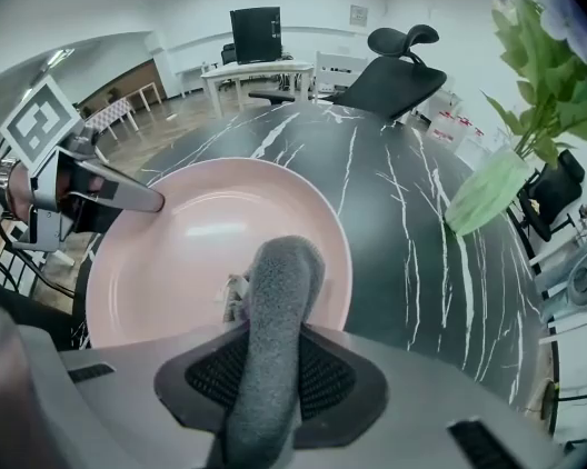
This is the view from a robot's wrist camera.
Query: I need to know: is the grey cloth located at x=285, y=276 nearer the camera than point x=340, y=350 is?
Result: no
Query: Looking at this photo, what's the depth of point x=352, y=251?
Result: Estimated at 16.5 cm.
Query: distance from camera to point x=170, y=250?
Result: Somewhere near 15.4 cm.
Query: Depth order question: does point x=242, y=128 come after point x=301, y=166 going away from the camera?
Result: yes
